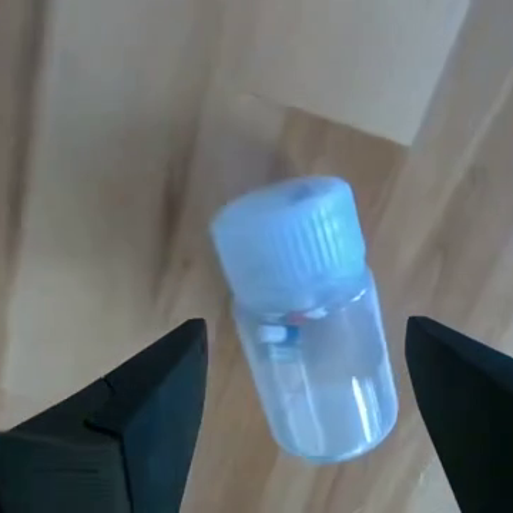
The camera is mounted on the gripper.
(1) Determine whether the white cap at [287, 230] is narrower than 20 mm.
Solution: No
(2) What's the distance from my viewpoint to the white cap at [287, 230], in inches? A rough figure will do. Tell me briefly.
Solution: The white cap at [287, 230] has a depth from the camera of 4 in.
